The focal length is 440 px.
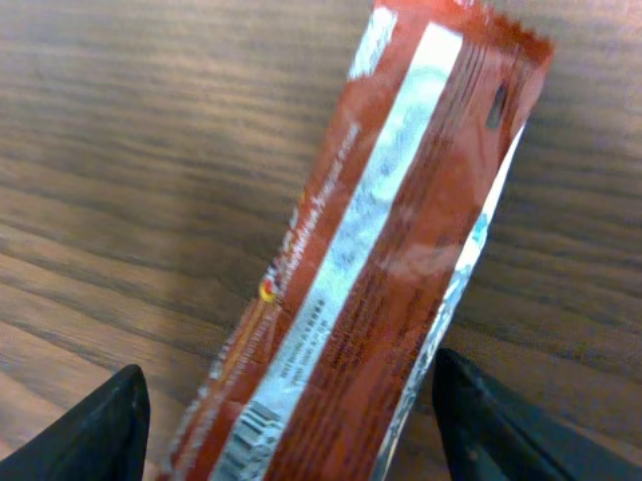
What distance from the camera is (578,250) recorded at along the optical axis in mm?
111

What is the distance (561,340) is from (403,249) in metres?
0.05

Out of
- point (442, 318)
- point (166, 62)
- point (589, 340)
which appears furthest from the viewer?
point (166, 62)

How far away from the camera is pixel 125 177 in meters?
0.13

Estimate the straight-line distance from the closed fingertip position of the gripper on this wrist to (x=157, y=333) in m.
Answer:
0.04

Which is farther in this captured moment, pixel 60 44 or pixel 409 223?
pixel 60 44

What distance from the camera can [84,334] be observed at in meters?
0.12

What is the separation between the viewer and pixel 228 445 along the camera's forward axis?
8.0 cm

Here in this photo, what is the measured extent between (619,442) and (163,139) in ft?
0.46

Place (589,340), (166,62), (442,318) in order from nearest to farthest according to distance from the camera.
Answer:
(442,318), (589,340), (166,62)

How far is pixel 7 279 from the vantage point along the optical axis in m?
0.12

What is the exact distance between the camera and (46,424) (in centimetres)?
11.1

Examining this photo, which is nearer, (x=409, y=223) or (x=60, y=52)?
(x=409, y=223)

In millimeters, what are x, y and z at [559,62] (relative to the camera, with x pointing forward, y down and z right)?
(125, -49, 65)

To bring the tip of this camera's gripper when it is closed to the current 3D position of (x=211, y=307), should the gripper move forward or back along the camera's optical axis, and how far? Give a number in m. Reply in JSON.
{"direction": "forward", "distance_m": 0.021}

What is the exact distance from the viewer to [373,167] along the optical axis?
0.09 meters

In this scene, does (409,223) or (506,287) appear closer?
(409,223)

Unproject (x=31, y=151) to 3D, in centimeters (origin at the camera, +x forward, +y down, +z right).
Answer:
(13.6, -3.0, -9.8)

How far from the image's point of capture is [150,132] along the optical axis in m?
0.13

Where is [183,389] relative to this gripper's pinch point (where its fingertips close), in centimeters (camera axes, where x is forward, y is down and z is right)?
(1.6, 0.5, -2.6)

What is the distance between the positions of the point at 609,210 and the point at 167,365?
11.8 cm

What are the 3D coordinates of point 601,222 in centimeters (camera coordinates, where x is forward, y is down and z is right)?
(11.2, -0.4, 6.8)

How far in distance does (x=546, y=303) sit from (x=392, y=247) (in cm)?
4.6

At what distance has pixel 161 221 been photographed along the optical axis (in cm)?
12.4

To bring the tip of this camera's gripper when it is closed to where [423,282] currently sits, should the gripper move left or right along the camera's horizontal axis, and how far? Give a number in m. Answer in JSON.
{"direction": "right", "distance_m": 0.029}

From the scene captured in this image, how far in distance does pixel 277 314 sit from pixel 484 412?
0.04 meters

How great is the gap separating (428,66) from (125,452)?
10.2cm
